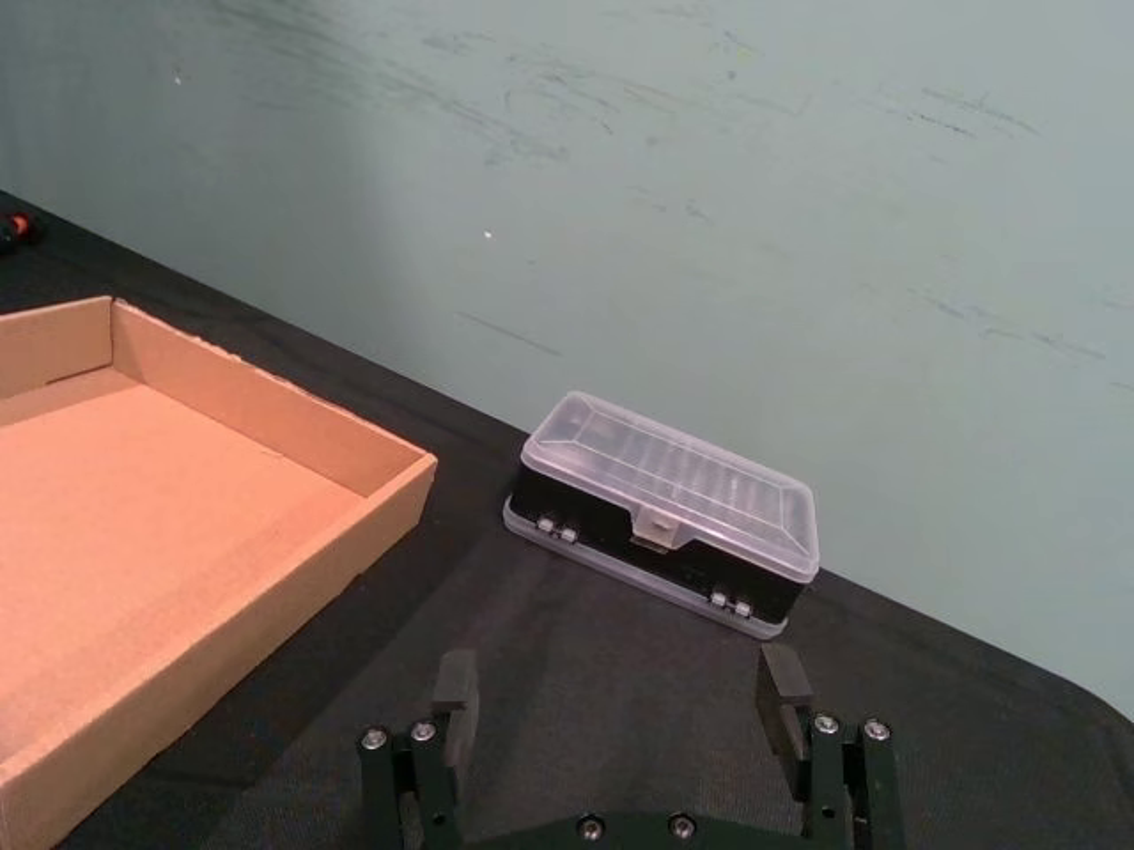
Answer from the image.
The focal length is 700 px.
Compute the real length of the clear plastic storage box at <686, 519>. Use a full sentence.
The true length of the clear plastic storage box at <686, 519>, not its pixel size, is 153 mm.
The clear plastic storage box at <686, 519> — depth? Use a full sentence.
The image puts the clear plastic storage box at <686, 519> at a depth of 340 mm.
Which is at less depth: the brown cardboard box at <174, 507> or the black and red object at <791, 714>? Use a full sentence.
Between the brown cardboard box at <174, 507> and the black and red object at <791, 714>, the one closer to the camera is the black and red object.
